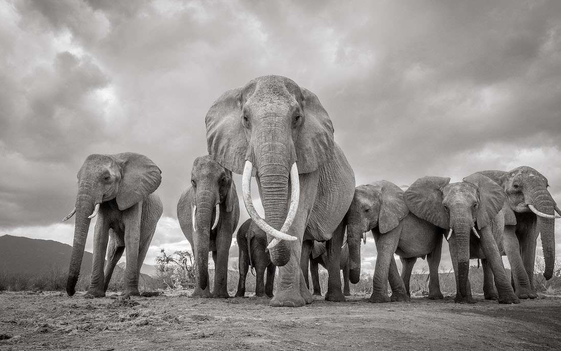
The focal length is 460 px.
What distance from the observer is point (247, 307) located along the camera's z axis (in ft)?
23.3

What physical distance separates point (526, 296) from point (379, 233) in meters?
4.31

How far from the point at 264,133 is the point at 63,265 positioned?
17.8 metres

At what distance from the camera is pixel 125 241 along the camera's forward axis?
11.0 metres

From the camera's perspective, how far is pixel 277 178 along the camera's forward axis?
691cm

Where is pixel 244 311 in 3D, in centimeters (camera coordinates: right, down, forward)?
(-49, 183, 623)

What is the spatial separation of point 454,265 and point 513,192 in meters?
3.46

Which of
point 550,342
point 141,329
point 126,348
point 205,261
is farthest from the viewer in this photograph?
point 205,261

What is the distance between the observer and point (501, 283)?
9.84 meters

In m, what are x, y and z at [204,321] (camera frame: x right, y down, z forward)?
(-0.82, 1.57, 4.97)

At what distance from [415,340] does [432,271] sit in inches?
354

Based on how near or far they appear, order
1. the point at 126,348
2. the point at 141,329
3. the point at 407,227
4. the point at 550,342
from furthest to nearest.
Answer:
the point at 407,227
the point at 550,342
the point at 141,329
the point at 126,348

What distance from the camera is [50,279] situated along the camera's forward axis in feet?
57.0

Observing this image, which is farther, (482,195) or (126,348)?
(482,195)

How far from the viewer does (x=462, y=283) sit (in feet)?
31.2

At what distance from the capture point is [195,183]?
392 inches

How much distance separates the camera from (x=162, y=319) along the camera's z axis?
204 inches

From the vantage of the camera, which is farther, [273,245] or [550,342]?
[273,245]

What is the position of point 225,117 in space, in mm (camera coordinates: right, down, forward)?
(-1033, -1089, 8642)

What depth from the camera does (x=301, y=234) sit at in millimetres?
8143

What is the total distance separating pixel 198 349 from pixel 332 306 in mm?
4459

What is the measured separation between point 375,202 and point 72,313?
693 cm

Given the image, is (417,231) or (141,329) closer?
(141,329)
